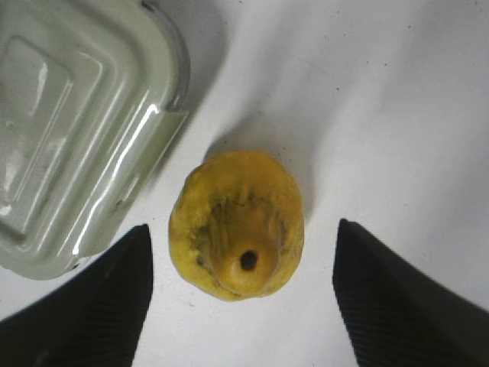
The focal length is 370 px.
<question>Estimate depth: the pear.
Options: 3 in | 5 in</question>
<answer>5 in</answer>
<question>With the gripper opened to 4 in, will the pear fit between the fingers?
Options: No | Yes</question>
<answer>Yes</answer>
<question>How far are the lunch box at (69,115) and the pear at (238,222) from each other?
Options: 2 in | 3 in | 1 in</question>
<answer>3 in</answer>
